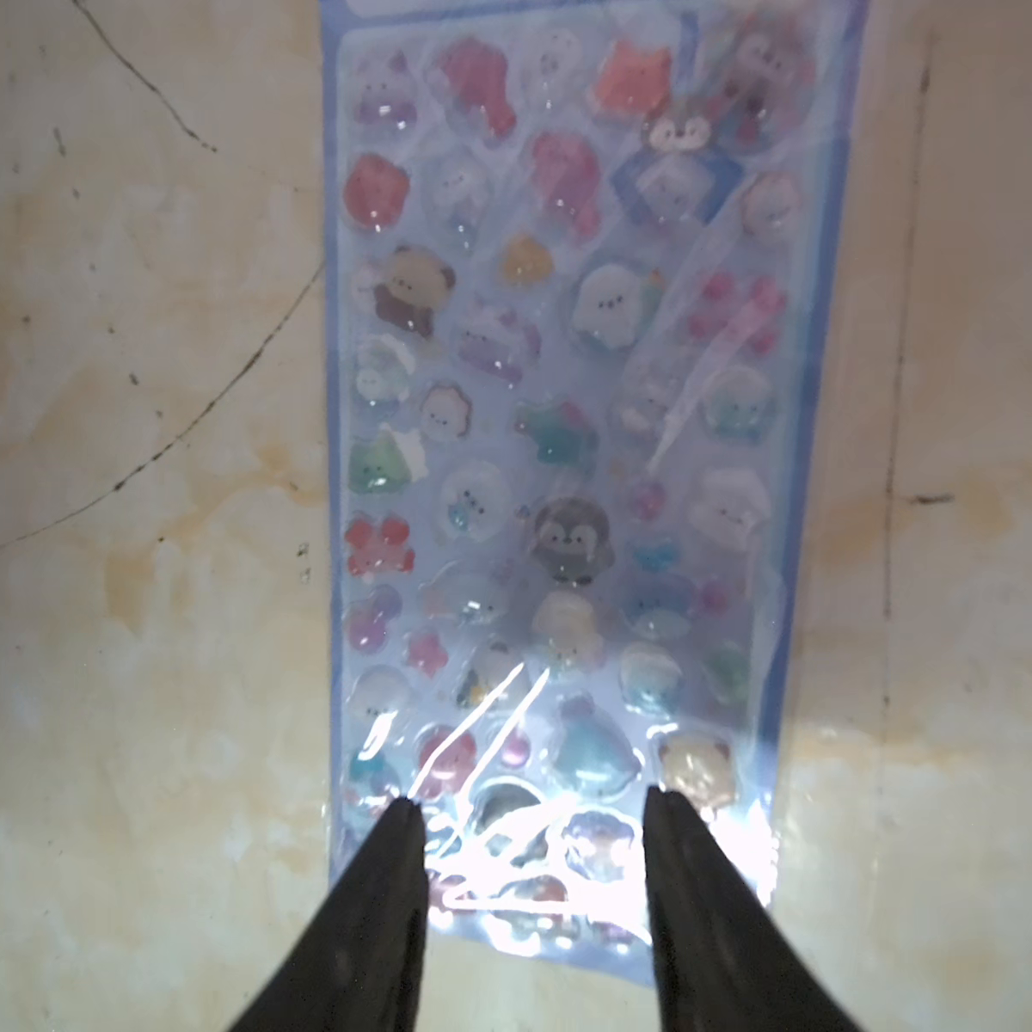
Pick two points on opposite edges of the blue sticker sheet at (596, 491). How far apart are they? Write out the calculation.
True size ≈ 9.6 cm
Opposite edges: (330, 491), (805, 491)
Size in the image = 805 - 330 = 475 px
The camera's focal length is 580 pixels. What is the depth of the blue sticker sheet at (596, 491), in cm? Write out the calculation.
Distance from the camera = focal length * true size / size in the image = 580 * 9.6 / 475 = 11.7 cm
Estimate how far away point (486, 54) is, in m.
0.105
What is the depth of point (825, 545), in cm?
10.4
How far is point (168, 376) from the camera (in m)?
0.134
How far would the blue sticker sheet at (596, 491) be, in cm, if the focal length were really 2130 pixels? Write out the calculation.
Distance from the camera = focal length * true size / size in the image = 2130 * 9.6 / 475 = 43.0 cm
